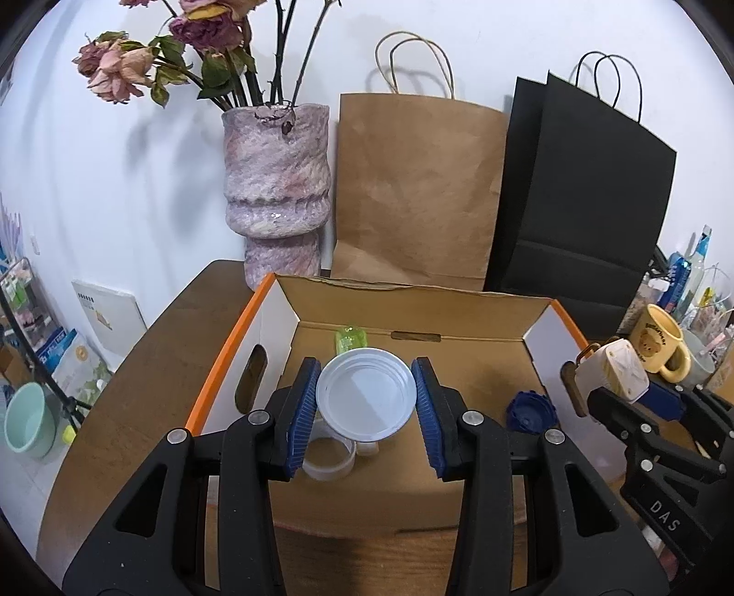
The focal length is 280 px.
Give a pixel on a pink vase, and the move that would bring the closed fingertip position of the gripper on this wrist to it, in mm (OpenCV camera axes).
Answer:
[275,184], offset (-88, -140, 125)

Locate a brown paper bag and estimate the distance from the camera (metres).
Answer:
(413,184), 0.301 metres

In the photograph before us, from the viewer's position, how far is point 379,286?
0.28 metres

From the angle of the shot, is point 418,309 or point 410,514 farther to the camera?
point 418,309

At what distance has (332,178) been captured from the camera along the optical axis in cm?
33.8

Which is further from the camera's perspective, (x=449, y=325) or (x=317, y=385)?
(x=449, y=325)

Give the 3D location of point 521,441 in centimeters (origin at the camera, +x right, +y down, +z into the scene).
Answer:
(4.6, 4.4, 6.5)

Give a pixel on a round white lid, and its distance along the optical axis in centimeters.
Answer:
(365,395), 10.1 centimeters

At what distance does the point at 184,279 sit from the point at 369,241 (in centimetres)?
39.9

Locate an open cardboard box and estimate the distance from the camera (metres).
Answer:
(413, 303), 0.290 metres

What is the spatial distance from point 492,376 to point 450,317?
8.0cm

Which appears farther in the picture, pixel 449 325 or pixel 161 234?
pixel 161 234

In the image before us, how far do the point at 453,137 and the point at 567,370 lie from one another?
276 millimetres

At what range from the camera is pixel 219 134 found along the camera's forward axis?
335mm

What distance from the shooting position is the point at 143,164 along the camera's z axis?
0.36 meters

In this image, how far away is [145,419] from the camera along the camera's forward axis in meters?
0.18

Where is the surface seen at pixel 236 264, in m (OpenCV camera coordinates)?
(-0.207, -0.042, 0.422)

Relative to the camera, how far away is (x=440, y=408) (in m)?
0.08

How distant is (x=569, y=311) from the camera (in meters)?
0.31

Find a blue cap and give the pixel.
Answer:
[530,411]

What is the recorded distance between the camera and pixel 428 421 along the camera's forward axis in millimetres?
81

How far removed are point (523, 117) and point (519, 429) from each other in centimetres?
32.5

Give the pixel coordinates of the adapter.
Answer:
(615, 372)
